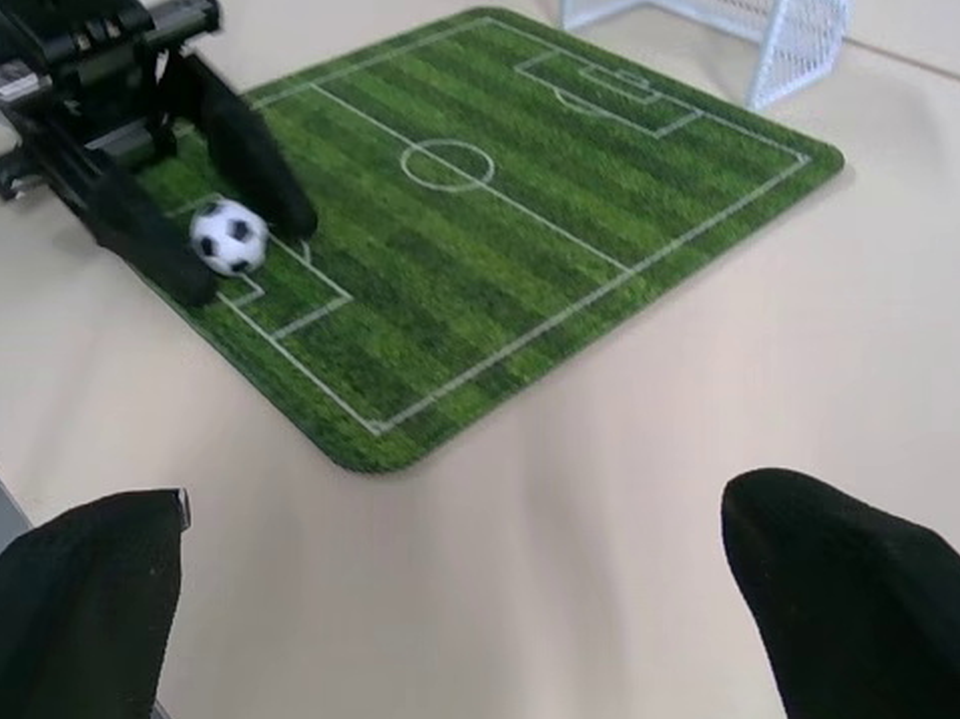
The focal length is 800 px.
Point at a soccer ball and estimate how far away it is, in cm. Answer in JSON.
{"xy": [229, 233], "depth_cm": 25.1}
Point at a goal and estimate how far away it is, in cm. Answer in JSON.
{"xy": [796, 21], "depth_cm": 32.5}
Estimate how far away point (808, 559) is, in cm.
8.0
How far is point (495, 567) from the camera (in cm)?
19.1
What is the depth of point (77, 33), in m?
0.251
